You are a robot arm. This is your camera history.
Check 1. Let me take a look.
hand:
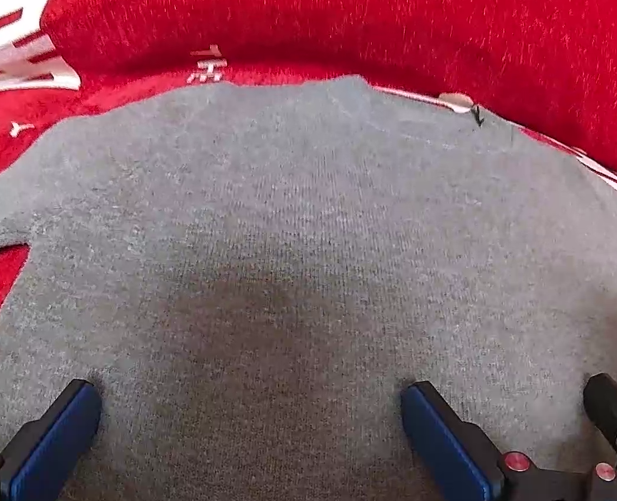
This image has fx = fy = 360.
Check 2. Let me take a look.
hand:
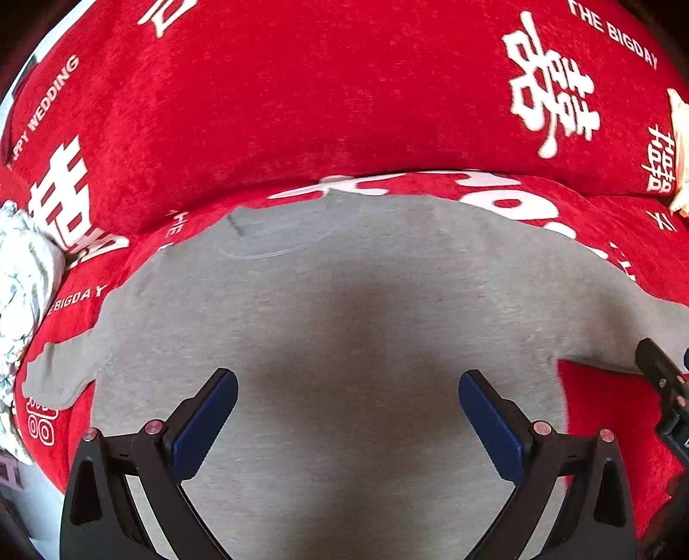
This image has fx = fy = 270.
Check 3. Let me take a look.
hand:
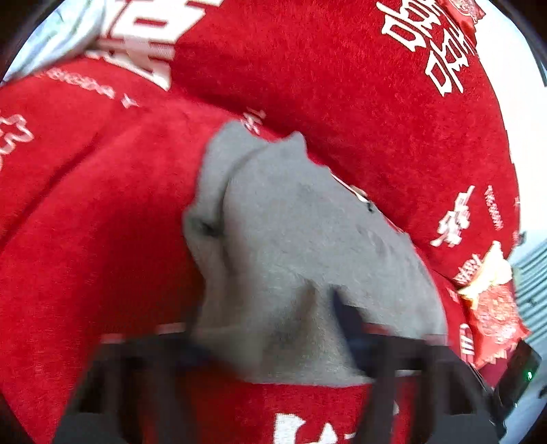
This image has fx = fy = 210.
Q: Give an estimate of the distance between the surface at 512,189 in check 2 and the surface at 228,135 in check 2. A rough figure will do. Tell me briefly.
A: Roughly 35 centimeters in a straight line.
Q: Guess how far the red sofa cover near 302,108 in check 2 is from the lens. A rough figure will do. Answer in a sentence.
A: The red sofa cover near 302,108 in check 2 sits about 22 centimeters away.
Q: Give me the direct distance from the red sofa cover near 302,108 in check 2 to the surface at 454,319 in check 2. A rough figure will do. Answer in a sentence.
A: The distance is about 25 centimeters.
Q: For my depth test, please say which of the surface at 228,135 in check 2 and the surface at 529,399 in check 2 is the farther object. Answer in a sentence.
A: The surface at 228,135 in check 2 is the more distant one.
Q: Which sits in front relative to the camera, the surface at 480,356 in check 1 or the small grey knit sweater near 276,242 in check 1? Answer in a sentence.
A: The surface at 480,356 in check 1 is closer.
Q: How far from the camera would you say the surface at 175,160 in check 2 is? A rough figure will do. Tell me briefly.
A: 25 centimeters, roughly.
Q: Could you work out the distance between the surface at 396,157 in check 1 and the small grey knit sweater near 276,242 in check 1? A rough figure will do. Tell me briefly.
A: About 10 centimeters apart.
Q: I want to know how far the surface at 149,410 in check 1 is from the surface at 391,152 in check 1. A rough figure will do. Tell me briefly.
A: Looks like 19 centimeters.
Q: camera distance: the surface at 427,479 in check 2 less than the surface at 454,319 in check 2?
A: Yes
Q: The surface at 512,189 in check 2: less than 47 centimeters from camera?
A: Yes
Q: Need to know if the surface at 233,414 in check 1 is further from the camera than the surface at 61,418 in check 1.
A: Yes
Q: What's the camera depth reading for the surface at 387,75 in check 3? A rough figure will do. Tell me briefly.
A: Roughly 24 centimeters from the viewpoint.
